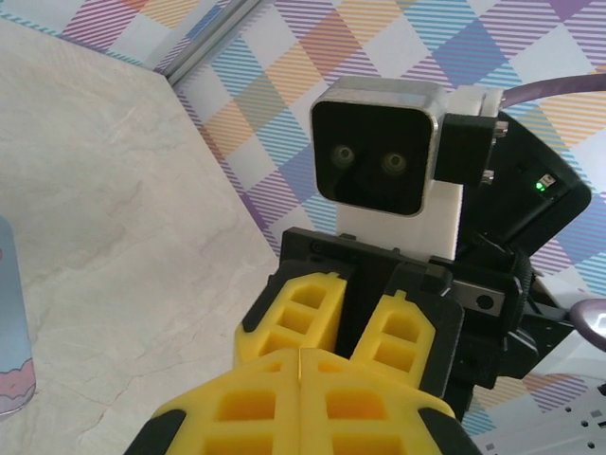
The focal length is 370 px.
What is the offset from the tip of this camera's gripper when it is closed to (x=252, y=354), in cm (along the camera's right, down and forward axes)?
(-1.4, 0.1, 1.5)

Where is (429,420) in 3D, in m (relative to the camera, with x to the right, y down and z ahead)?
(0.021, 0.031, 0.059)

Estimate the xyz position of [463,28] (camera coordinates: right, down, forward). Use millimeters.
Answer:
(282, -339, 626)

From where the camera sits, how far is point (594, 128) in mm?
590

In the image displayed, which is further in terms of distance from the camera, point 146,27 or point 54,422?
point 146,27

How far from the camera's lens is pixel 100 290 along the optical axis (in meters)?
0.36

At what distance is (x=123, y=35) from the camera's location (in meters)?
0.62

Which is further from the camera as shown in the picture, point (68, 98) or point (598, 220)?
point (598, 220)

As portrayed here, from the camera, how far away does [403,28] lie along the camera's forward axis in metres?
0.66

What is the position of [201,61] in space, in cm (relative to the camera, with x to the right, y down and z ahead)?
(-20.0, -34.8, 76.8)

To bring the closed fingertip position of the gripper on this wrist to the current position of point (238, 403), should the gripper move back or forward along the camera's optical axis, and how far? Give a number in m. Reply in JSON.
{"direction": "back", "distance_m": 0.022}

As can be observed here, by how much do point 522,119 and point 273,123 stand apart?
0.45 meters

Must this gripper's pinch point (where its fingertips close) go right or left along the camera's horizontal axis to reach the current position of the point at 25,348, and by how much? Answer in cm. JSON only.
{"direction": "left", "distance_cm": 16.0}

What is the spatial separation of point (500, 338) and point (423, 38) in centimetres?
64.5

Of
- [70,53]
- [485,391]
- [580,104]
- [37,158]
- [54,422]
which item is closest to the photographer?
[54,422]

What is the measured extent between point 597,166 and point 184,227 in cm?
65.9

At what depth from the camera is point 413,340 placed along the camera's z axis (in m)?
0.12

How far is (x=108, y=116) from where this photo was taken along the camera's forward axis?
20.59 inches

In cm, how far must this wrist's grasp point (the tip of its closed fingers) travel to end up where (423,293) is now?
5.4

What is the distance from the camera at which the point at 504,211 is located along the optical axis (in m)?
0.19

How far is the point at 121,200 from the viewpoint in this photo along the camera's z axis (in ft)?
1.50

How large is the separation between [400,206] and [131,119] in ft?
1.78

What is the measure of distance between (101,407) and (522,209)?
1.114ft

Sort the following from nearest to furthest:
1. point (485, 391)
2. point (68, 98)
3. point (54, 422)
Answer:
point (54, 422), point (68, 98), point (485, 391)

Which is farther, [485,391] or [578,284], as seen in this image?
[485,391]

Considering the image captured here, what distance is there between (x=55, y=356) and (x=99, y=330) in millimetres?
46

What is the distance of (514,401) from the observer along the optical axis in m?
0.66
